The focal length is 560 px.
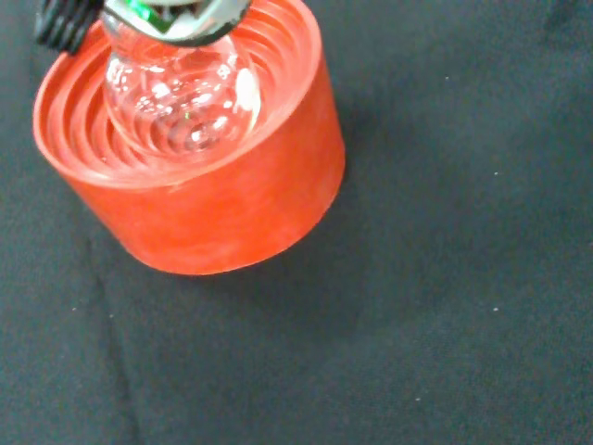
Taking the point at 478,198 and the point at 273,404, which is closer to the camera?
the point at 273,404

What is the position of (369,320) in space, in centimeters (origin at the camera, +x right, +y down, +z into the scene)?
(2.1, 2.9, 17.1)

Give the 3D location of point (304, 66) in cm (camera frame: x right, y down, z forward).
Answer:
(0.2, -4.8, 17.3)

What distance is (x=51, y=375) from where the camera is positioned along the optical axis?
18.2 centimetres

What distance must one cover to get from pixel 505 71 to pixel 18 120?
21.4cm

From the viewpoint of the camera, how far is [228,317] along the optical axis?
0.593 ft

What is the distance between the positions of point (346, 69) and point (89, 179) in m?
0.12

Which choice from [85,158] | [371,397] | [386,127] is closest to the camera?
[371,397]

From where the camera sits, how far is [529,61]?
220 mm

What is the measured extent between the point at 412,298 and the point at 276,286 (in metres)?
0.04

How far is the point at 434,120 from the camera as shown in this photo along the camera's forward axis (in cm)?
21.2

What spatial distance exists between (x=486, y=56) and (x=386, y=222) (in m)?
0.09

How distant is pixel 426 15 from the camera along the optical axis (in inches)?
9.79

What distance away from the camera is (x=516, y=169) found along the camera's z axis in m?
0.19

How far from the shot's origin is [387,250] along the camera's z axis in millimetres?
183

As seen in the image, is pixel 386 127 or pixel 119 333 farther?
pixel 386 127

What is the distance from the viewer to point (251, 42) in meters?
0.20

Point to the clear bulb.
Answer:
(182, 98)
